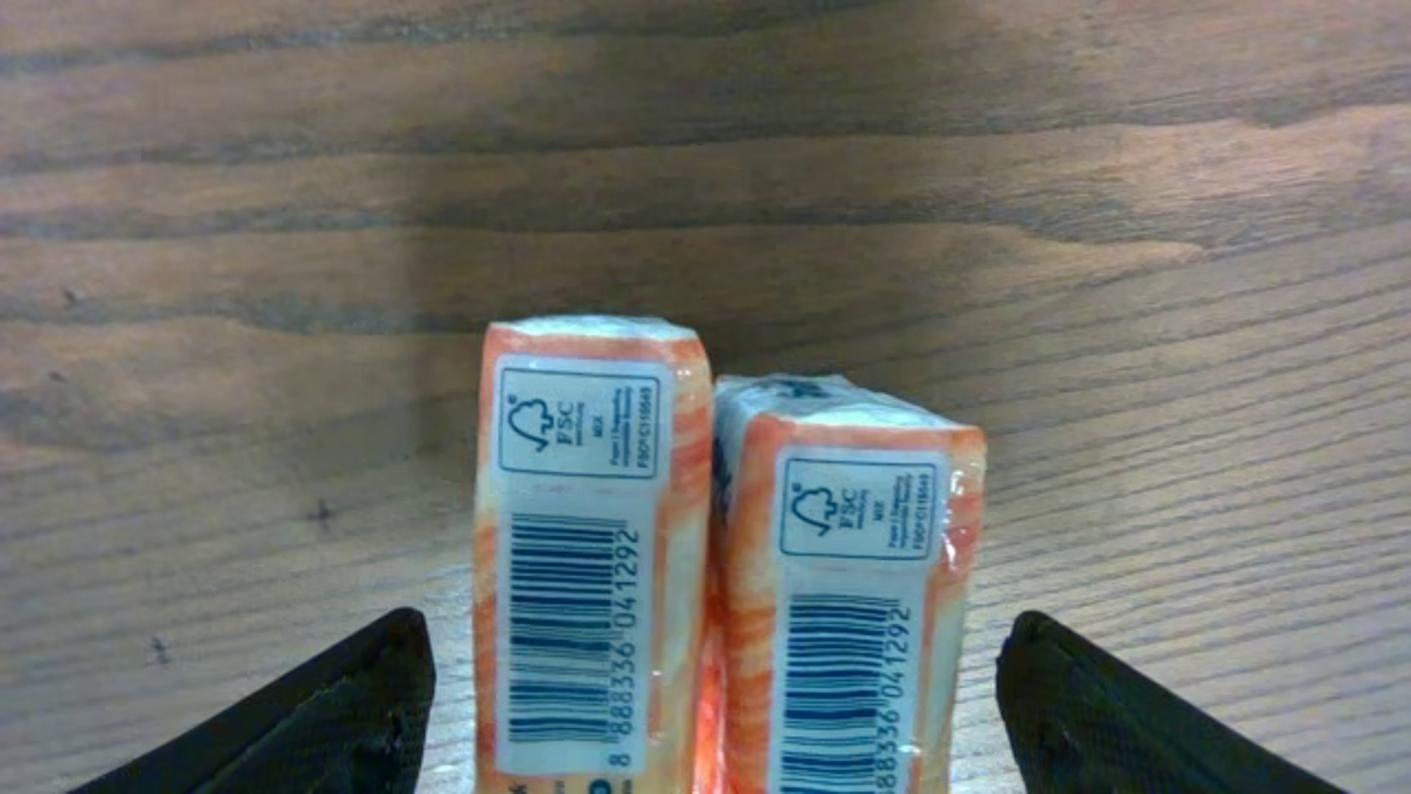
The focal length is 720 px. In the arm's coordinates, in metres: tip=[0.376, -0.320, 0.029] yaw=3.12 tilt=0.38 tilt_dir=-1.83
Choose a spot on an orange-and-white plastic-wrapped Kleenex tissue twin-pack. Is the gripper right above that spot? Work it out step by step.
Orange-and-white plastic-wrapped Kleenex tissue twin-pack: at (596, 382)
Going straight down, the gripper lands at: (703, 651)
Gap right in the picture ≈ -0.013 m
Gap up in the picture ≈ 0.037 m
Picture right, in the arm's axes = (cos(yaw), sin(yaw)) = (cos(3.12), sin(3.12)) = (-1.000, 0.022)
Picture up, in the arm's axes = (-sin(yaw), cos(yaw)) = (-0.022, -1.000)
Move = gap right × picture right + gap up × picture up = -0.013 × (-1.000, 0.022) + 0.037 × (-0.022, -1.000) = (0.012, -0.037) m
Goal = tip + move = (0.376, -0.320) + (0.012, -0.037) = (0.388, -0.357) m
Length of the move = √(0.012² + (-0.037)²) = 0.039 m
Lined up (within 0.02 m)? 0.039 ≥ 0.02, so no
